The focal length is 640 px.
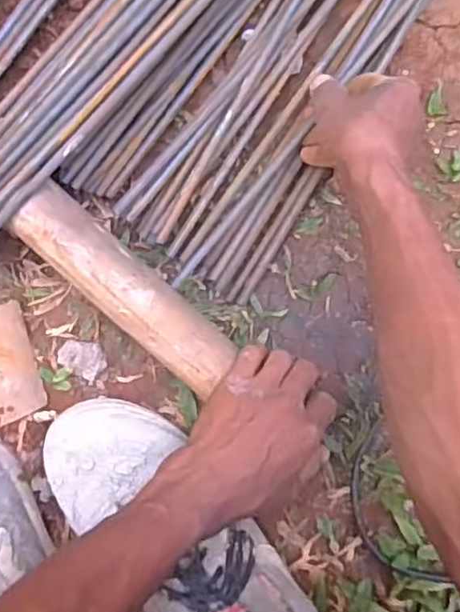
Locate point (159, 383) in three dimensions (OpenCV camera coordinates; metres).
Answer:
(-0.060, 0.060, 0.533)

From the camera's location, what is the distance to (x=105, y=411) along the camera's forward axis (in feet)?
1.564

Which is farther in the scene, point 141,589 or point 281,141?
point 281,141

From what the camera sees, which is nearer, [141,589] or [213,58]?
[141,589]

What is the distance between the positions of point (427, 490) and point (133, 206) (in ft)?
0.908

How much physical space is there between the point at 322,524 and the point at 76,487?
0.194 m

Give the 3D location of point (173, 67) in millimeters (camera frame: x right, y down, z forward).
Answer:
(-46, -195, 493)

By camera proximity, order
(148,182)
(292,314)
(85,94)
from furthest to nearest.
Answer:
(292,314), (148,182), (85,94)

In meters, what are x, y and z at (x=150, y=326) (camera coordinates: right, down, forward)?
(-0.060, 0.012, 0.468)

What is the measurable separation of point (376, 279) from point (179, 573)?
9.42 inches

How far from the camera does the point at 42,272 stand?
1.722 ft

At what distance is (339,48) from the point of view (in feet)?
1.646

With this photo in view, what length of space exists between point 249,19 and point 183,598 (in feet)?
1.418

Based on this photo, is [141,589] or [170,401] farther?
[170,401]

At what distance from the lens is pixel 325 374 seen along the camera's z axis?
0.540 metres

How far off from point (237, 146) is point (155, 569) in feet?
0.989

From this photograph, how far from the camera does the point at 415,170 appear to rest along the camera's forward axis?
542 millimetres

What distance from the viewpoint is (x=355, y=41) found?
50.1cm

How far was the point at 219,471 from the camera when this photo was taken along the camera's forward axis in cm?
43.0

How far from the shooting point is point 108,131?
1.599ft

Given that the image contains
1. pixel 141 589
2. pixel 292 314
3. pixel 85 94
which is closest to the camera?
pixel 141 589

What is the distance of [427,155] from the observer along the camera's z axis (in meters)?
0.539

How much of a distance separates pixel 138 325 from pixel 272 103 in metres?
0.205
